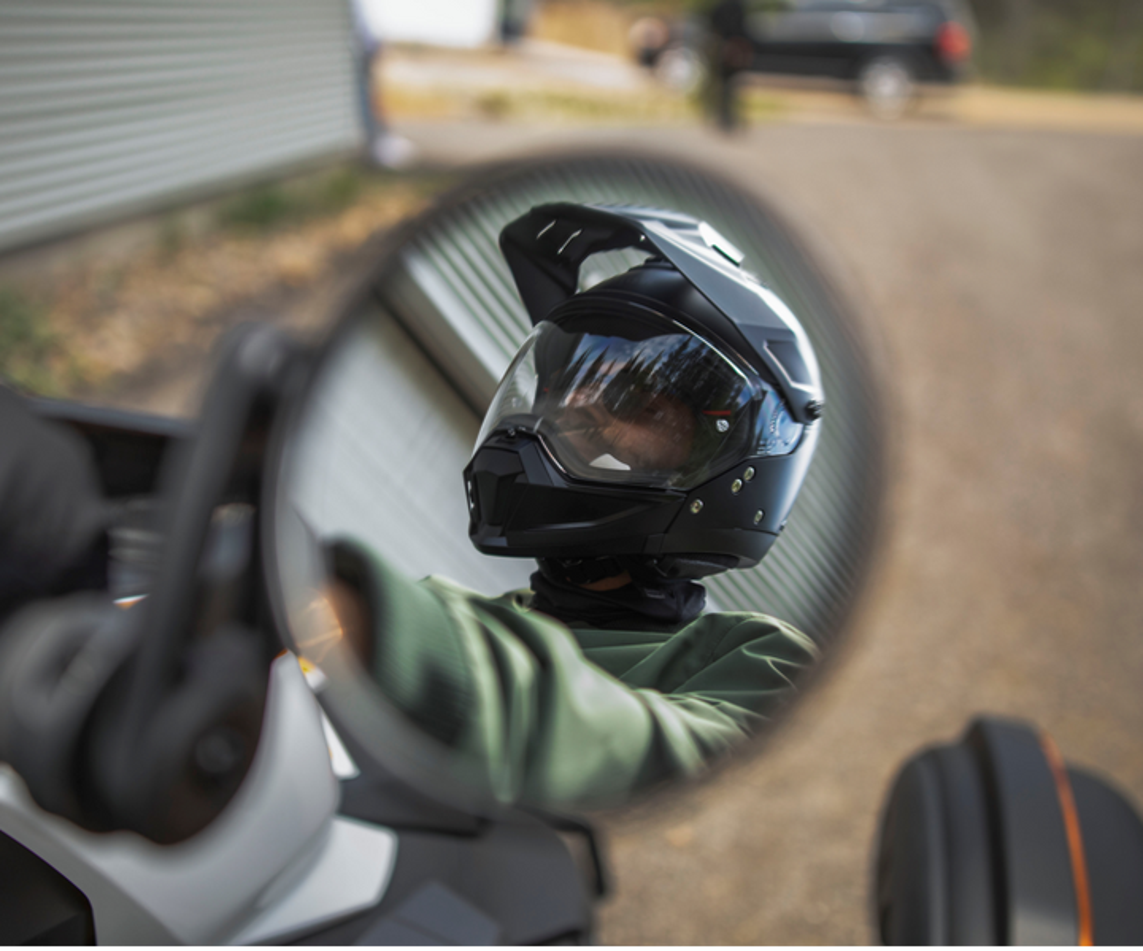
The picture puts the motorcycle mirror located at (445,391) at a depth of 190 millimeters.
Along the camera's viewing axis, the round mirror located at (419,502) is 189 millimeters out.
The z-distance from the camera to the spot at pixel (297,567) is 201 millimeters.
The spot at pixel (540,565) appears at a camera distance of 182 millimeters.
